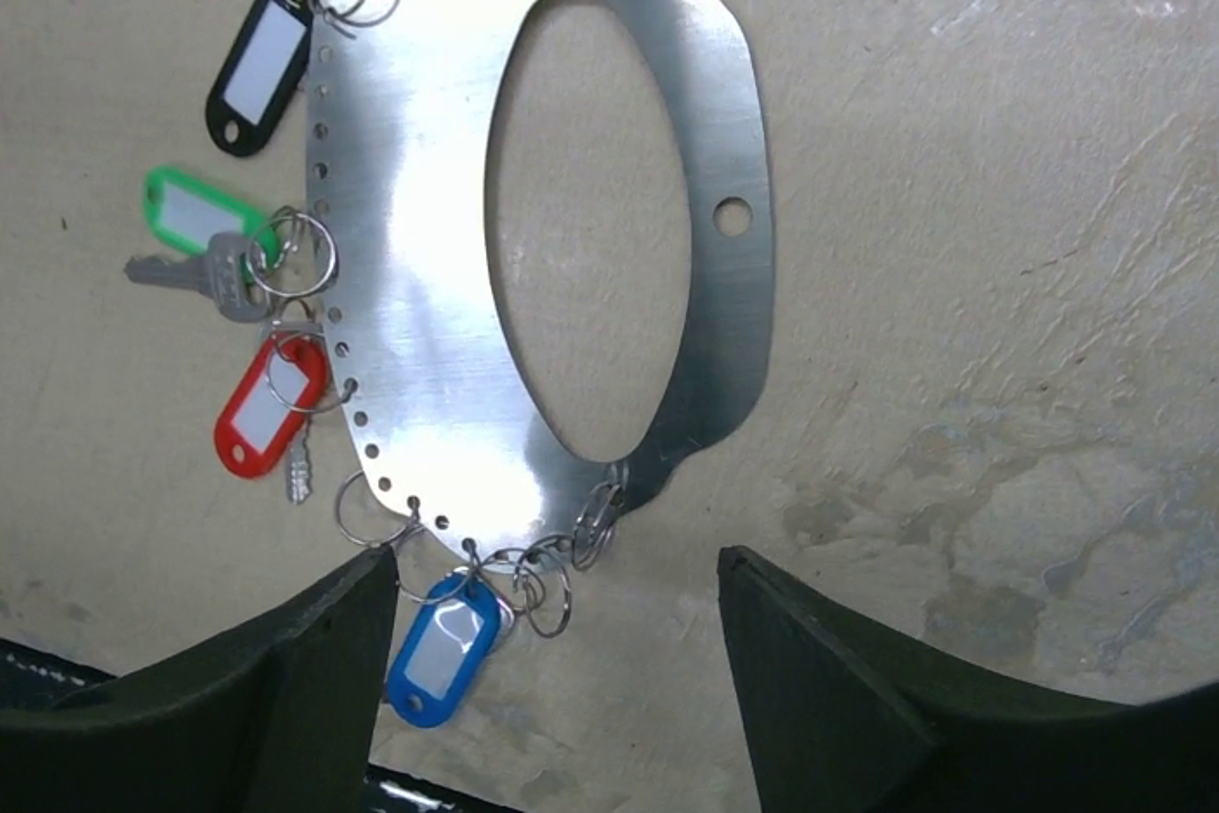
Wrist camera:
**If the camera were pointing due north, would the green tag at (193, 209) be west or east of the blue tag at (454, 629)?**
west

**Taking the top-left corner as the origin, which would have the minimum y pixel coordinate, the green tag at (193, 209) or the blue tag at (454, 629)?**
the green tag

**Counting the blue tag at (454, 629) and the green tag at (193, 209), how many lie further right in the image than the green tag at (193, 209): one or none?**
one

